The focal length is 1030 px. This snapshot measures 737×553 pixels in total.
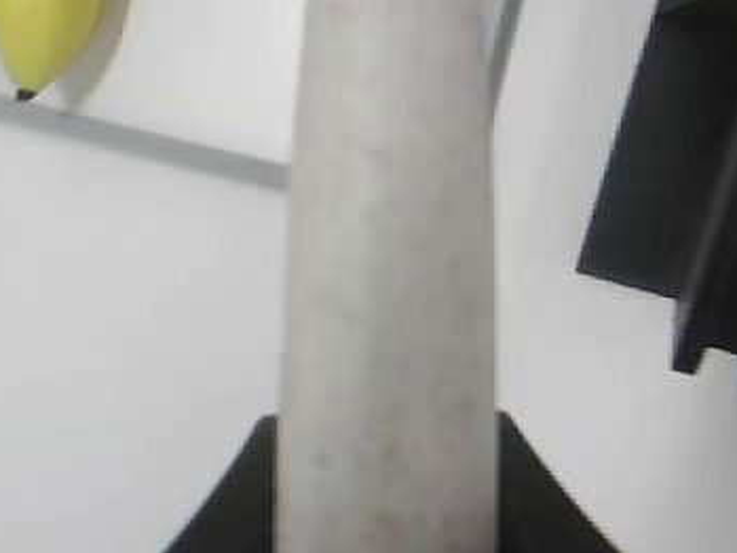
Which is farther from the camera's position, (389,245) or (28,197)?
(28,197)

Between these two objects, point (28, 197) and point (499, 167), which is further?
point (28, 197)

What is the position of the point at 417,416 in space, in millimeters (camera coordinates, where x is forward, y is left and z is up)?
(83, -4, -11)

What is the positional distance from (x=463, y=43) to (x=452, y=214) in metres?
0.01

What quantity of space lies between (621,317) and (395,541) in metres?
0.23

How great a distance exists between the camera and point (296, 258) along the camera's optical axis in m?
0.09

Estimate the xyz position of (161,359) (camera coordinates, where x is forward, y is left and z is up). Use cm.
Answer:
(35.3, 7.0, -2.8)

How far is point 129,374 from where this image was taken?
0.36 metres

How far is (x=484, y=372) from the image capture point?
3.45 inches

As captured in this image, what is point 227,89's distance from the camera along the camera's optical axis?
32.9 centimetres

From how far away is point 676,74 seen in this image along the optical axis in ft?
0.95

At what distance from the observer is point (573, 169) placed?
0.30 meters

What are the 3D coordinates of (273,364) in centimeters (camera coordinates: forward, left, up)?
(34.1, 3.1, -2.9)

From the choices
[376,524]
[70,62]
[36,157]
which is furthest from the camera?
[36,157]

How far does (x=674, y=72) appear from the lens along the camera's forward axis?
0.951ft

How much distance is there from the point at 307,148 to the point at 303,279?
0.01 meters

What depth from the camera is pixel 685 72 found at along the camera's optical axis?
28.9cm

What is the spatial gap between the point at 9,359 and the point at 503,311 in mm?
178

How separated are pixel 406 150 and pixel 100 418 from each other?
30.1 cm

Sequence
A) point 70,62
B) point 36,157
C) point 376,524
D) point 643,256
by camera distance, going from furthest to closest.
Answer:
point 36,157 → point 70,62 → point 643,256 → point 376,524

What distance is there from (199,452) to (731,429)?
0.17 metres

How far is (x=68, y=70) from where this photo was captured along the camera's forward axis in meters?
0.34

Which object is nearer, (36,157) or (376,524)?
(376,524)
